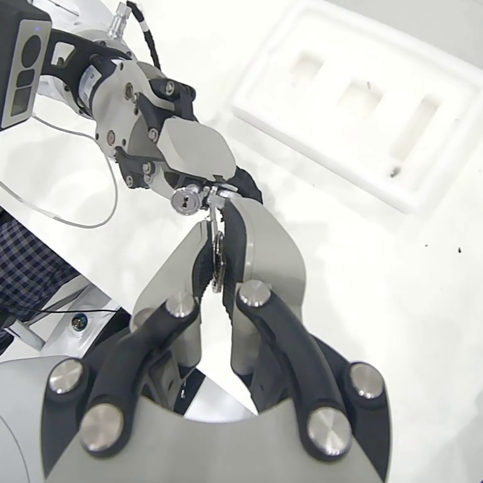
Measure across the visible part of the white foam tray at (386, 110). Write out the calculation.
Real size ~ 22.0 cm
Edges: (324, 166), (401, 33)
Size in the image = sqrt((401 - 324)**2 + (166 - 33)**2) = 154 px
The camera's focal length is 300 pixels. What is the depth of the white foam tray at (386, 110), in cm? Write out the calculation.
Distance = focal length * real size / size in the image = 300 * 22.0 / 154 = 42.9 cm
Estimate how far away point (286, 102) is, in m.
0.445
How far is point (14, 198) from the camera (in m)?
0.573
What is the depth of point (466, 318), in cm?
39.4
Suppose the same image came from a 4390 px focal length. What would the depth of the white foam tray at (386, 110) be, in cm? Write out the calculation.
Distance = focal length * real size / size in the image = 4390 * 22.0 / 154 = 627.1 cm
